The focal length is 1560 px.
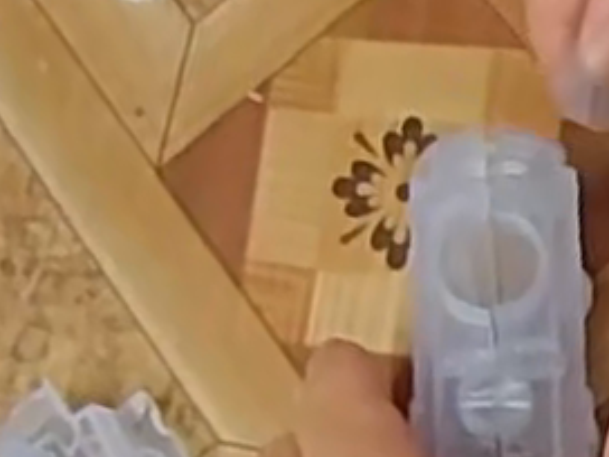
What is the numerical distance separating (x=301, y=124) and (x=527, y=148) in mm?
61

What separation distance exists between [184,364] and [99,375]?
0.02 m

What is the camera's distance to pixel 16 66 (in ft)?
1.07

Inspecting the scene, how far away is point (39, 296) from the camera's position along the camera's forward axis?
1.012 feet

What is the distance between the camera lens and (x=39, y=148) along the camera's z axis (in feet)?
1.05

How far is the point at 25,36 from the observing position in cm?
32.9

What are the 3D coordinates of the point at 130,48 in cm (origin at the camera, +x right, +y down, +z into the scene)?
(-3.4, -3.6, 32.4)

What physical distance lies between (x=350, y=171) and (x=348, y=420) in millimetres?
79

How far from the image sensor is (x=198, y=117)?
1.035 ft

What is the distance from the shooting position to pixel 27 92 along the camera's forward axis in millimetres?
324

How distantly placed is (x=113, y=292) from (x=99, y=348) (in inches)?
0.45

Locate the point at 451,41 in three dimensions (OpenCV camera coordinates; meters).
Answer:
(0.029, -0.037, 0.311)

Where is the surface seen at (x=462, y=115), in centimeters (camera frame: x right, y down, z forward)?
(3.1, -2.2, 30.6)

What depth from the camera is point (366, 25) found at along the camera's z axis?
12.41 inches

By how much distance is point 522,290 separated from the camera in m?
0.24

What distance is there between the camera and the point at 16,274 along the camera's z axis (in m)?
0.31
